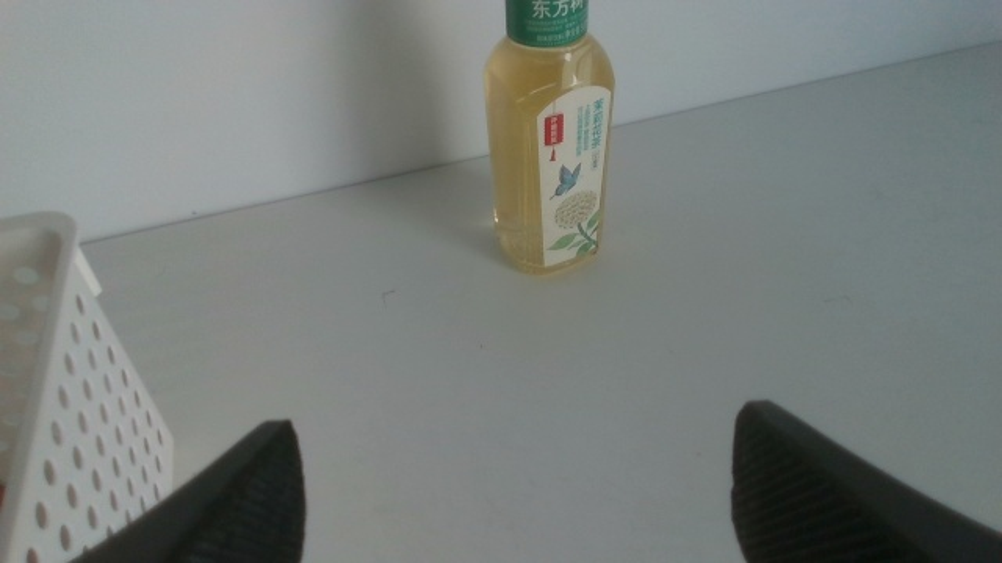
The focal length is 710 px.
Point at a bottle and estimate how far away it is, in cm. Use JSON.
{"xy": [548, 72], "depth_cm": 34.6}
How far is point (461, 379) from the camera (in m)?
0.390
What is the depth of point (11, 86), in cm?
40.7
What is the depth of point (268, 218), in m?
0.501
